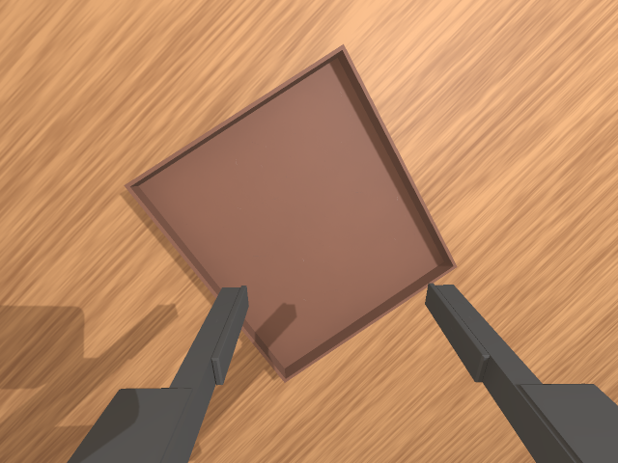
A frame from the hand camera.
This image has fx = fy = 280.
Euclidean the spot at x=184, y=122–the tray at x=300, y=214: 0.092 m
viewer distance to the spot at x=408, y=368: 0.232 m
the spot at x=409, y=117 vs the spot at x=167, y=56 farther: the spot at x=409, y=117
